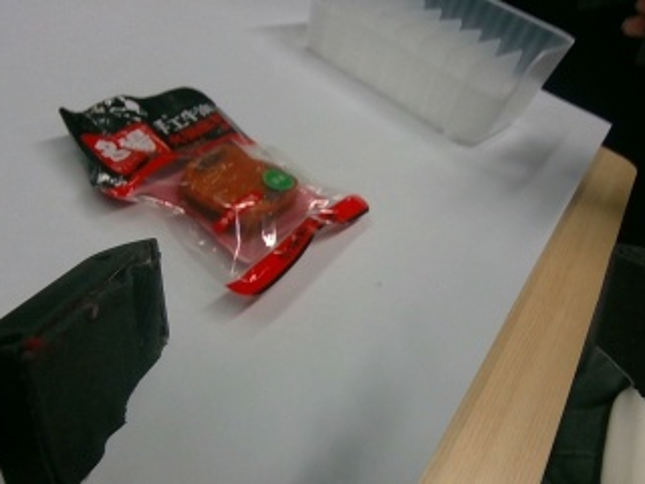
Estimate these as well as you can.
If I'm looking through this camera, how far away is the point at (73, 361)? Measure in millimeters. Roughly 64 millimeters.
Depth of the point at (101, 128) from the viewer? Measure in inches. Roughly 9.4 inches.
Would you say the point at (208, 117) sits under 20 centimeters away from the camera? Nope.
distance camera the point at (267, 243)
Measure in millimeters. Roughly 215 millimeters.
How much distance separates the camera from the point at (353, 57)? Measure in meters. Roughly 0.413 meters.
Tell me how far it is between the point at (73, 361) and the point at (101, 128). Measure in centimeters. Roughly 20.9 centimeters.
